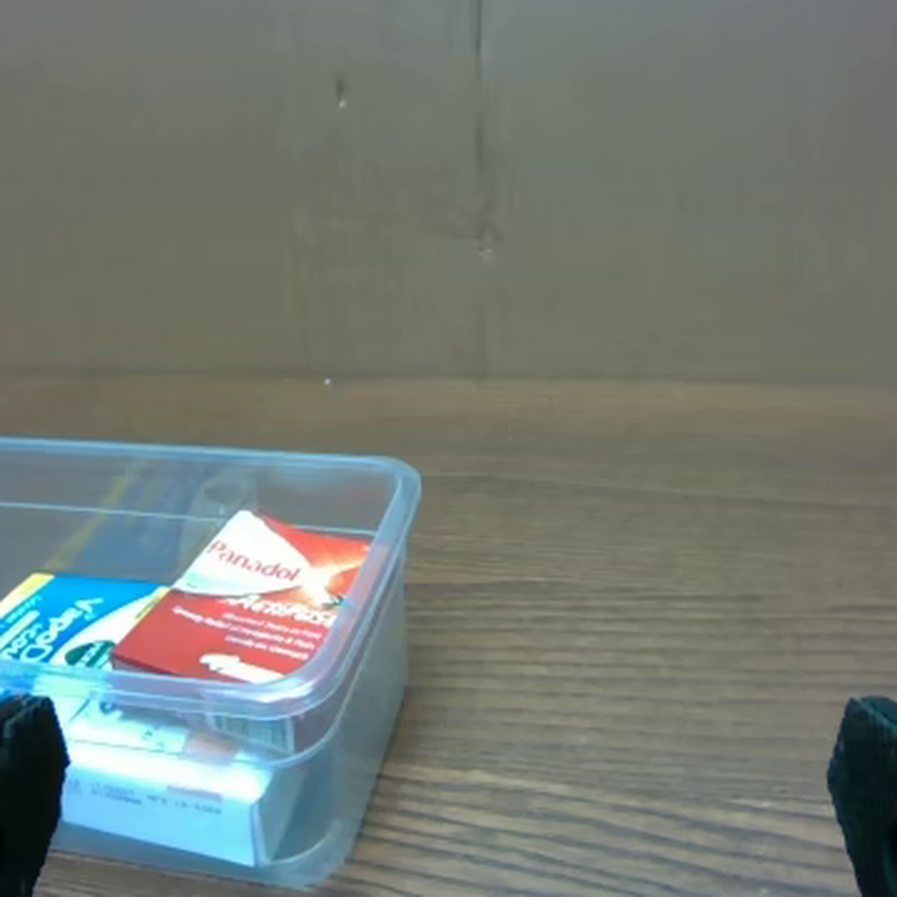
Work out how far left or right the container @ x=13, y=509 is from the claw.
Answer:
Left 20.1 centimeters.
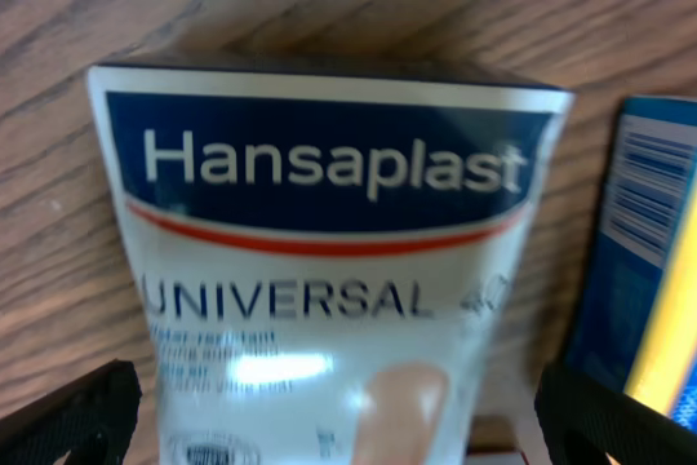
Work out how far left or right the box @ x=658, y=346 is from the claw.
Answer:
Right 8.0 centimeters.
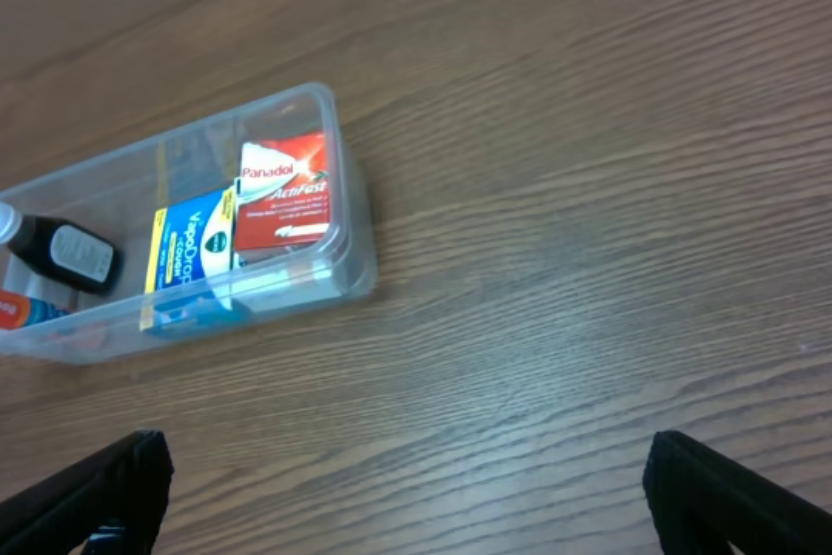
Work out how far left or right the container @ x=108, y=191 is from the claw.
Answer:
Left 24.4 centimeters.
